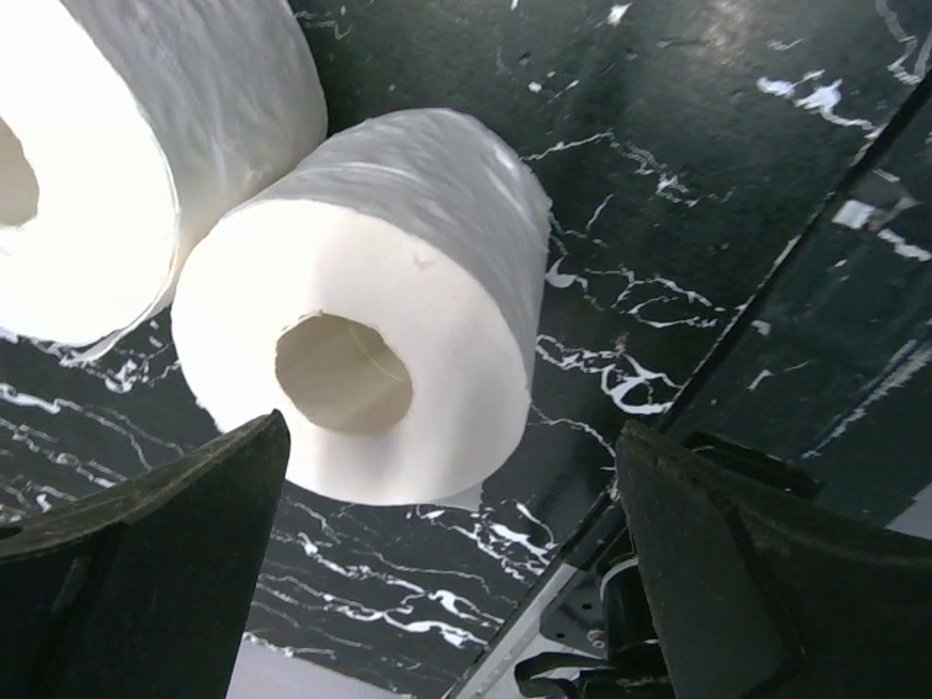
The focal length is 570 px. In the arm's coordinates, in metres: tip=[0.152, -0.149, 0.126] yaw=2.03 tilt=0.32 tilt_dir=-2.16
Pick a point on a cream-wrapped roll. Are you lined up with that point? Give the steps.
Cream-wrapped roll: at (360, 302)
Going straight down, the gripper lands at: (455, 401)
Error right in the picture ≈ -0.024 m
Error up in the picture ≈ 0.029 m
Picture right, in the arm's axes = (cos(yaw), sin(yaw)) = (cos(2.03), sin(2.03)) = (-0.443, 0.896)
Picture up, in the arm's axes = (-sin(yaw), cos(yaw)) = (-0.896, -0.443)
Move = error right × picture right + error up × picture up = -0.024 × (-0.443, 0.896) + 0.029 × (-0.896, -0.443) = (-0.015, -0.034) m
Target = tip + move = (0.152, -0.149) + (-0.015, -0.034) = (0.137, -0.183) m
Distance to move = √((-0.015)² + (-0.034)²) = 0.037 m
Lined up (within 0.02 m)? 0.037 ≥ 0.02, so no
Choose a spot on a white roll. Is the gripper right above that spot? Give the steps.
White roll: at (150, 112)
Going straight down, the gripper lands at: (455, 401)
Error right in the picture ≈ -0.071 m
Error up in the picture ≈ 0.072 m
Picture right, in the arm's axes = (cos(yaw), sin(yaw)) = (cos(2.03), sin(2.03)) = (-0.443, 0.896)
Picture up, in the arm's axes = (-sin(yaw), cos(yaw)) = (-0.896, -0.443)
Move = error right × picture right + error up × picture up = -0.071 × (-0.443, 0.896) + 0.072 × (-0.896, -0.443) = (-0.033, -0.096) m
Target = tip + move = (0.152, -0.149) + (-0.033, -0.096) = (0.119, -0.245) m
Distance to move = √((-0.033)² + (-0.096)²) = 0.102 m
Lined up (within 0.02 m)? 0.102 ≥ 0.02, so no
